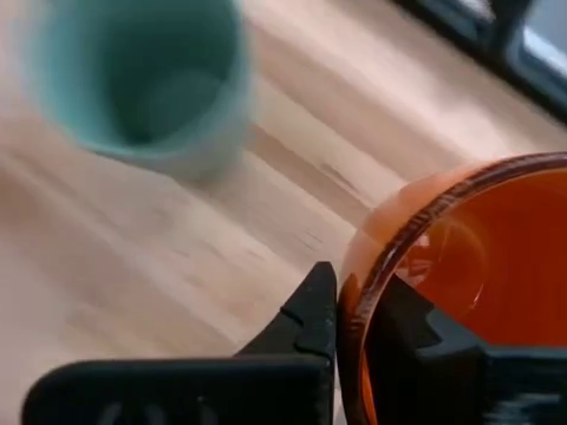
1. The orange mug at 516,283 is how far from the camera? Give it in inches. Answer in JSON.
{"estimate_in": 5.2}
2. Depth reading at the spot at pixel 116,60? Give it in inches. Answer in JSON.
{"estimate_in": 8.1}
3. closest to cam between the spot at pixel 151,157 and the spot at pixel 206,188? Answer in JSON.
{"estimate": "spot at pixel 151,157"}
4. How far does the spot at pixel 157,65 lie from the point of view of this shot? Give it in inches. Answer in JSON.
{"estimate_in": 9.1}
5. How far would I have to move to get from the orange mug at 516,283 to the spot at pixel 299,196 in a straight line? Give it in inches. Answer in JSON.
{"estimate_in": 5.6}
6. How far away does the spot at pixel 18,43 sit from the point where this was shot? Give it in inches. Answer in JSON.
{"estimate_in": 10.2}
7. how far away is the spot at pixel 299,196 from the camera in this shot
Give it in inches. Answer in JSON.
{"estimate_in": 9.8}
